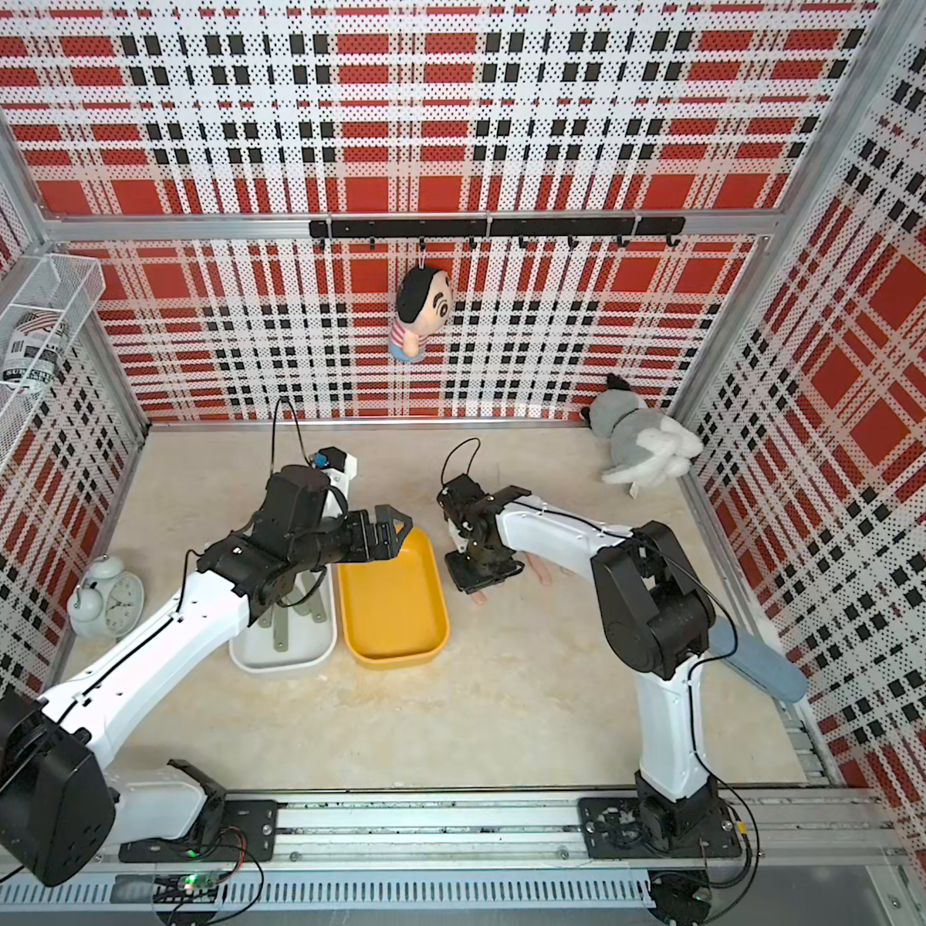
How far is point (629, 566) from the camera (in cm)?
54.9
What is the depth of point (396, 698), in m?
0.86
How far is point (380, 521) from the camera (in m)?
0.70
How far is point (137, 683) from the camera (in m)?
0.45
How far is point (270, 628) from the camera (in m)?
0.94
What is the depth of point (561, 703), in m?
0.86
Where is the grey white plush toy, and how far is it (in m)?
(649, 447), 1.041 m
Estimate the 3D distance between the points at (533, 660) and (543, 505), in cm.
32.8
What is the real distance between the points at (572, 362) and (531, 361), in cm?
8.6
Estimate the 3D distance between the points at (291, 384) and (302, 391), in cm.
3.1
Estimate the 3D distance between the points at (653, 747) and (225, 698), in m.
0.59
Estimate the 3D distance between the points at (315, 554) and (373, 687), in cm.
32.9
